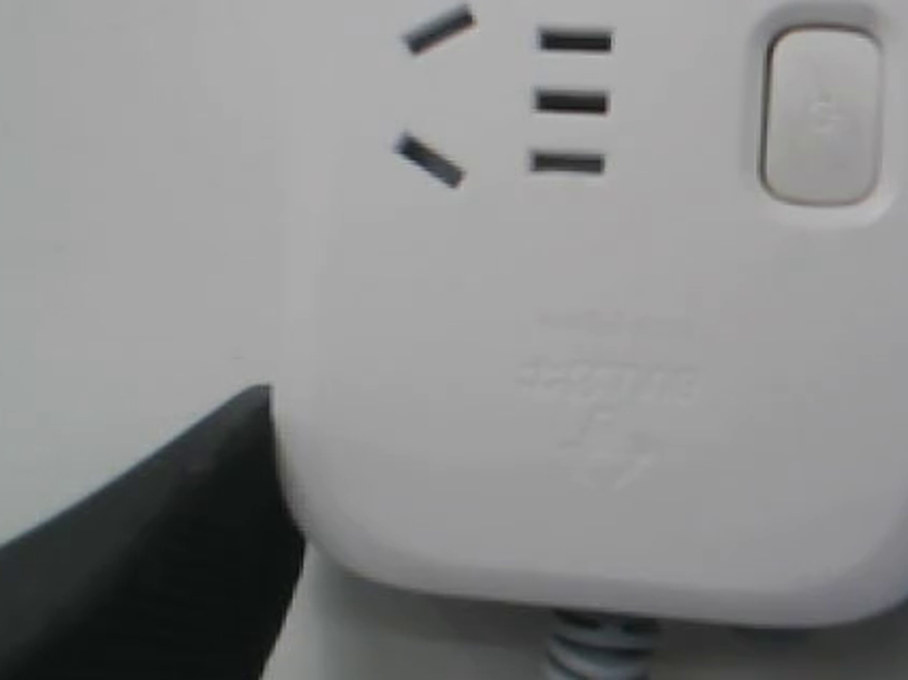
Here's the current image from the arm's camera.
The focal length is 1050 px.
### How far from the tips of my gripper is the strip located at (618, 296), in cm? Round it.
I'd put it at 3 cm.

